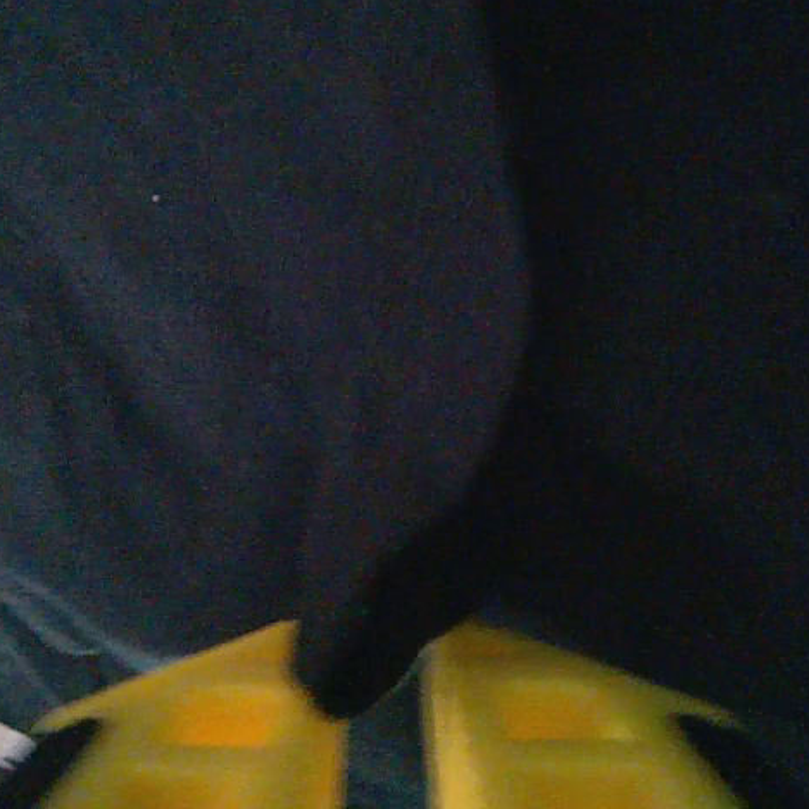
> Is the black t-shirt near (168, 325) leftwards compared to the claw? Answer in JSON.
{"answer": true}
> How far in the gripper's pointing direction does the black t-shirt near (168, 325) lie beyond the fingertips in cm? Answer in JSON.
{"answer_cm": 5.8}
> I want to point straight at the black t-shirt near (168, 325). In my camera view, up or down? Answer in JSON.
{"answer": "up"}
